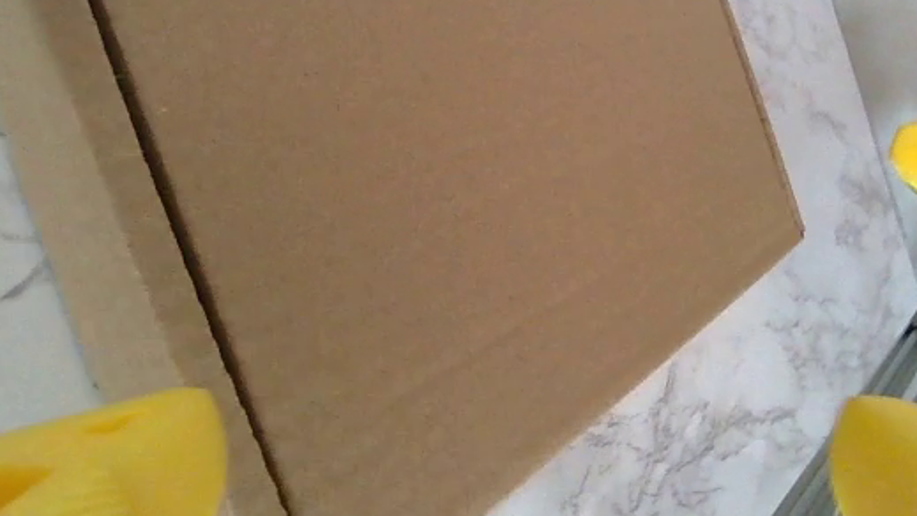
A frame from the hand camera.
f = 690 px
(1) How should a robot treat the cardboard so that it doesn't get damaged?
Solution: Grip gently, avoid crushing it
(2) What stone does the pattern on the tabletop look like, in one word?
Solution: Marble
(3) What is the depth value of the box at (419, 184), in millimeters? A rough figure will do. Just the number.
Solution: 165
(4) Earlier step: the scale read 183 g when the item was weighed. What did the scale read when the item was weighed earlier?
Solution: 183 g
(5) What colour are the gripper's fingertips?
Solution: Bright yellow
